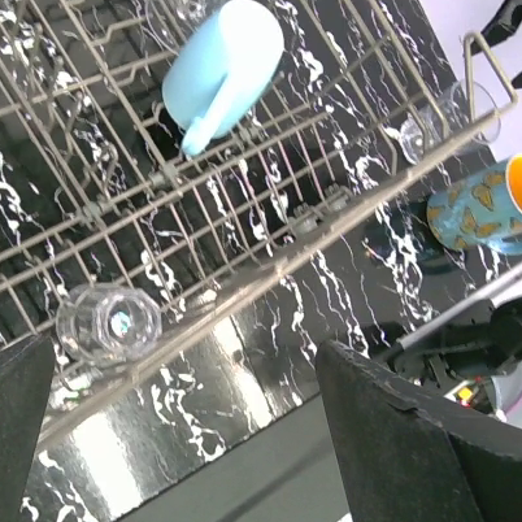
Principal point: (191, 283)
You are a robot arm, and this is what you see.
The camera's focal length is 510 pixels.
Please report the offset of the light blue mug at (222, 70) from the fingertips as a signed x, y, z triple in centimetres along the camera axes x right, y down, z forward.
=> (2.7, -19.2, 25.9)
From the gripper's fingertips, what is the position of the handle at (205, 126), in centimetres? Axes: x right, y down, z forward.
=> (1.4, -15.3, 28.1)
